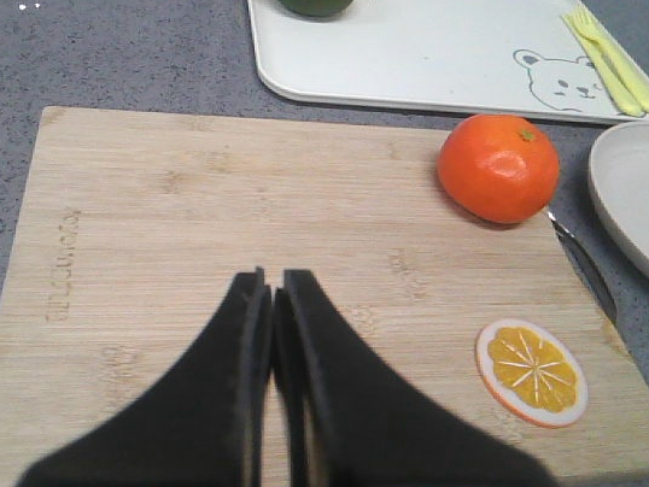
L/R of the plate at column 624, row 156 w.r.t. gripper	right
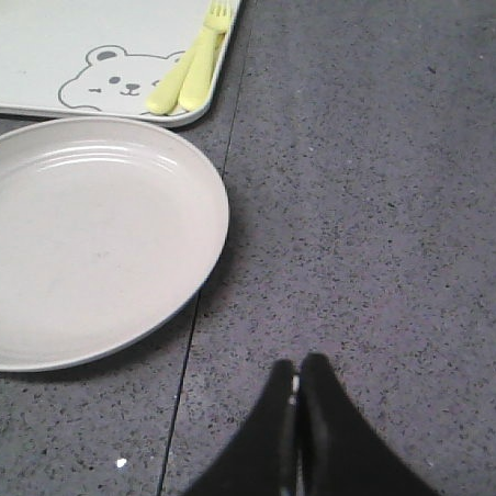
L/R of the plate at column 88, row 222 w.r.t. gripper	left
